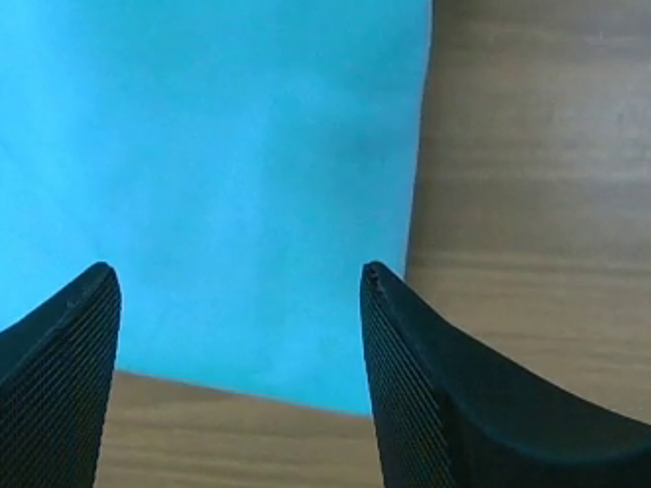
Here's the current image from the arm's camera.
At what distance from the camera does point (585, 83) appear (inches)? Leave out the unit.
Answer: 7.4
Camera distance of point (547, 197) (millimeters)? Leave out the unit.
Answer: 206
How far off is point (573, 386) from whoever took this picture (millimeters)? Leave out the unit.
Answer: 236
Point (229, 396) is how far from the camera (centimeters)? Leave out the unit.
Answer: 26.7
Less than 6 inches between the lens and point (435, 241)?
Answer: No.
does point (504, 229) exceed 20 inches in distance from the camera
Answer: No.
